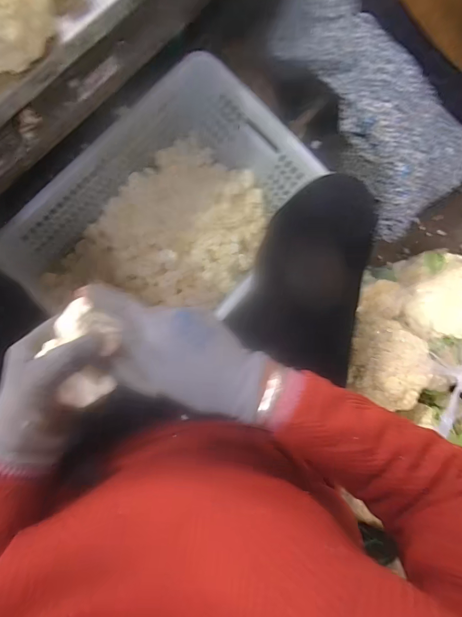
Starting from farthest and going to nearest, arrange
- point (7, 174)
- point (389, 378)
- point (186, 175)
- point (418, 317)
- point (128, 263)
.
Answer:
point (186, 175)
point (128, 263)
point (418, 317)
point (389, 378)
point (7, 174)

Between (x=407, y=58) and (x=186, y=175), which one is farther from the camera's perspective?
(x=186, y=175)

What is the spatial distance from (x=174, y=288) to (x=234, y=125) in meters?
0.34

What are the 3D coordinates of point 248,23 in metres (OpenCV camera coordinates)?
(0.032, -0.612, 0.823)

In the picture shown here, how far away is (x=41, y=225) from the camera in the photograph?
1.964 feet

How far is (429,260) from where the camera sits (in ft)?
2.41

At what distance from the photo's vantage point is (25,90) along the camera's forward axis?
1.354 feet

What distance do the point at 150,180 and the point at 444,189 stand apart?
56.7 cm

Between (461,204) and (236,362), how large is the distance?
1.07 m

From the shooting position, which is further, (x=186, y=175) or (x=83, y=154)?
(x=186, y=175)

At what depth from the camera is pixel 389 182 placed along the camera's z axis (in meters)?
0.59

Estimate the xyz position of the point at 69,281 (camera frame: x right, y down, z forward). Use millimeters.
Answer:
(-352, -55, 745)

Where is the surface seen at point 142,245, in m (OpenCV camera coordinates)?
(-0.192, -0.129, 0.749)

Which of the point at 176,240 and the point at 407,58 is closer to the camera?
the point at 407,58

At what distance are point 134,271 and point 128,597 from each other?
2.001ft

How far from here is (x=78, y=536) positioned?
0.18 metres

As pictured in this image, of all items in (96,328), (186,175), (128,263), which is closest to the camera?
(96,328)

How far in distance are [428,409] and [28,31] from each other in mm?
758

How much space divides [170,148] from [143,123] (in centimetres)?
12.7

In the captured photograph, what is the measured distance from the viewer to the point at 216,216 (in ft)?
2.49

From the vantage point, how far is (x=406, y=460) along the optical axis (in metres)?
0.27

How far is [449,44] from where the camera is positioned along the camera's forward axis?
1.759ft

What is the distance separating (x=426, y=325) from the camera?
607 mm
